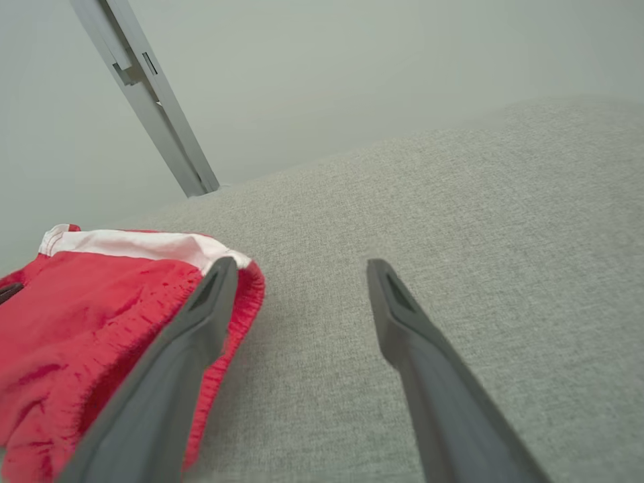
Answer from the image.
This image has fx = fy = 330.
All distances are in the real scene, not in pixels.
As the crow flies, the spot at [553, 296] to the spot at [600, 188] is 98 mm.
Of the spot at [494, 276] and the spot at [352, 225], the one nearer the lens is the spot at [494, 276].
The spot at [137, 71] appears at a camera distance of 519 mm.
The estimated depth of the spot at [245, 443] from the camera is 140 mm.
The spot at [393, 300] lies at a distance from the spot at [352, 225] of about 147 mm.
